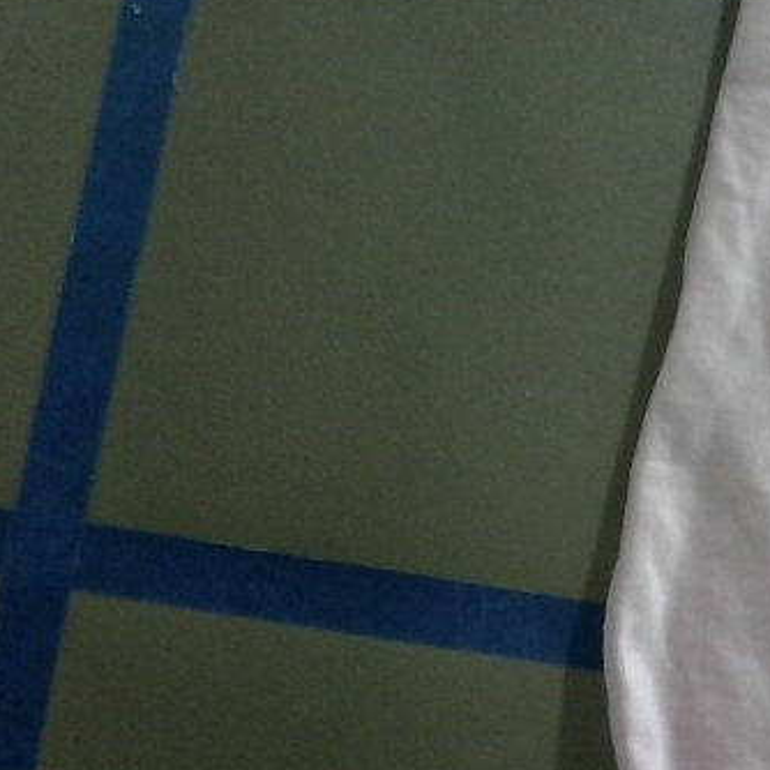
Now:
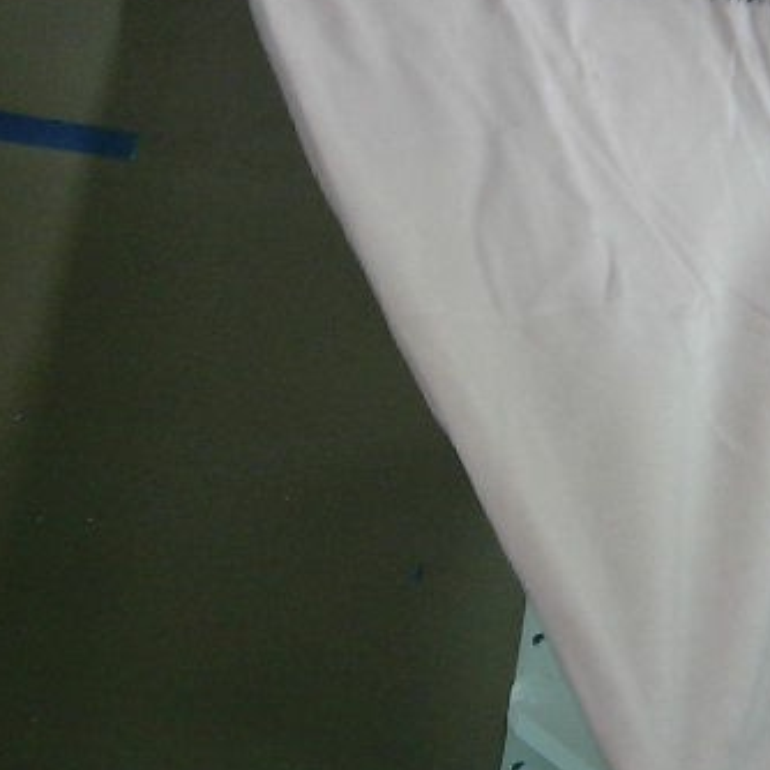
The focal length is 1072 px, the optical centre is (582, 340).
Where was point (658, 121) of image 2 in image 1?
out of view
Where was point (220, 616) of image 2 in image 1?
out of view
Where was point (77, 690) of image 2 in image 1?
out of view
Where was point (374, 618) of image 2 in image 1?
out of view
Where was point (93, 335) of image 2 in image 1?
out of view
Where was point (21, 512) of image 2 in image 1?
out of view
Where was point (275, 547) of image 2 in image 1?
out of view
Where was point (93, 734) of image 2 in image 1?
out of view
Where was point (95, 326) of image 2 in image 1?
out of view
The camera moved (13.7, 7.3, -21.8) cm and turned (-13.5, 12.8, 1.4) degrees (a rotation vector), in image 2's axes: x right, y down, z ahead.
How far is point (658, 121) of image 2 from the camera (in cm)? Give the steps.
Same point in image 1: out of view, so can't triangulate
Depth ≈ 39.6 cm
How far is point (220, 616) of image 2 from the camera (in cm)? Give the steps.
Same point in image 1: out of view, so can't triangulate
Depth ≈ 42.3 cm
